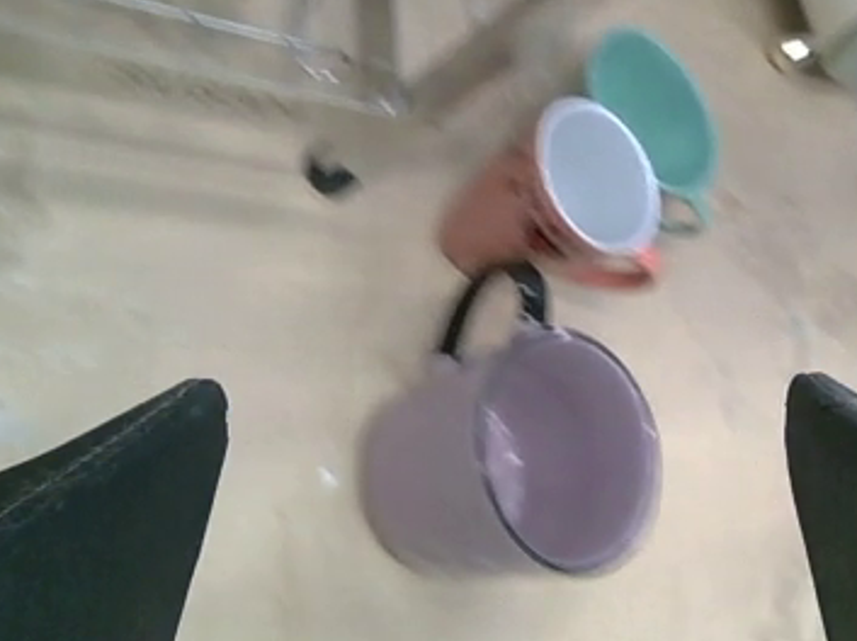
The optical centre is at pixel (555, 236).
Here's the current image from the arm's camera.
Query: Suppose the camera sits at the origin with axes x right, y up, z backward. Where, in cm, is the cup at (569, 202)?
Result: [0.6, 1.5, -41.0]
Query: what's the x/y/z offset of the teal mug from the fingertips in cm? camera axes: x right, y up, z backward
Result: [5.3, 11.1, -37.6]
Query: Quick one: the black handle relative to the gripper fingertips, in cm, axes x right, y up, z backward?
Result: [-0.2, 0.7, -22.4]
